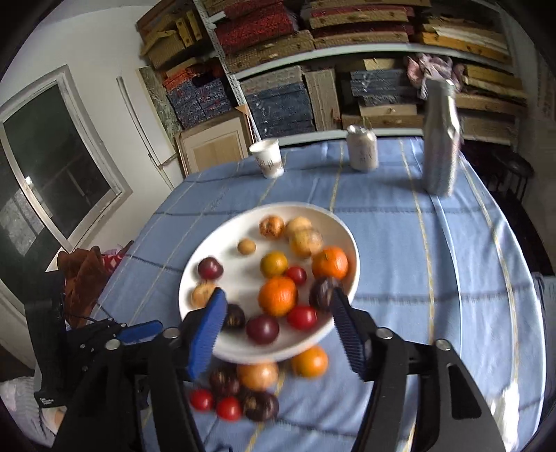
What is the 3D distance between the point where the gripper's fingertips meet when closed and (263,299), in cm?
10.8

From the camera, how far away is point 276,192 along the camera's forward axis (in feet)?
1.524

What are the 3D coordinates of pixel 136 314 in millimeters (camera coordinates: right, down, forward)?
(-277, 151, 329)

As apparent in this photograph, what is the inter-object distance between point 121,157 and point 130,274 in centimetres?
114.5

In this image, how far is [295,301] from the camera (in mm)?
230

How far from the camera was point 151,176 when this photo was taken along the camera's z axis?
131.5cm

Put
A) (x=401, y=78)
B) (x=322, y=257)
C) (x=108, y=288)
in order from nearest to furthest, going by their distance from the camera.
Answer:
(x=322, y=257) < (x=108, y=288) < (x=401, y=78)

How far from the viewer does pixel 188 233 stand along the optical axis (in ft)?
1.501

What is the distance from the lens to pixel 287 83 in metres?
1.035

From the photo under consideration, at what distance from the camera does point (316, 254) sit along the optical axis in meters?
0.256

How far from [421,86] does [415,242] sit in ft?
3.414

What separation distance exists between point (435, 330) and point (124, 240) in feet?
4.997

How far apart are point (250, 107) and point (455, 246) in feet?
4.488

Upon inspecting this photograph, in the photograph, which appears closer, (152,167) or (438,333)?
(438,333)

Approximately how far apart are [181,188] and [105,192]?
3.101 feet

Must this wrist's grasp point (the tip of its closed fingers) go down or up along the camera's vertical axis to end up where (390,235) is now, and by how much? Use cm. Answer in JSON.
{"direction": "up", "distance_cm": 3.9}

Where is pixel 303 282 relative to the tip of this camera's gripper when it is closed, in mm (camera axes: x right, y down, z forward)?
(29, 20, 131)

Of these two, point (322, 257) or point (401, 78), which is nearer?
point (322, 257)

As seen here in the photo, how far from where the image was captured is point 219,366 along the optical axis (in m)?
0.227

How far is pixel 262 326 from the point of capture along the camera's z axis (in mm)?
208

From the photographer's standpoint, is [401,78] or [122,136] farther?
[122,136]

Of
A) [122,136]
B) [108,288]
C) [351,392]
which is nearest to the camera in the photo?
[351,392]

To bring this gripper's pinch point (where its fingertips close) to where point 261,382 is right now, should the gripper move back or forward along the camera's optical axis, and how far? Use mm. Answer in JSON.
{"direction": "forward", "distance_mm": 49}

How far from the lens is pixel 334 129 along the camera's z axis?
1.183m

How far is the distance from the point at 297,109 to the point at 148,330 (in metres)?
1.330

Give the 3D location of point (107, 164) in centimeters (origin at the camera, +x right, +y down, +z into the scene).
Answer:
(-115.9, -48.4, 103.1)

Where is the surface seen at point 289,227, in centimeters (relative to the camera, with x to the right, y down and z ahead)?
(1.4, -1.4, 31.7)
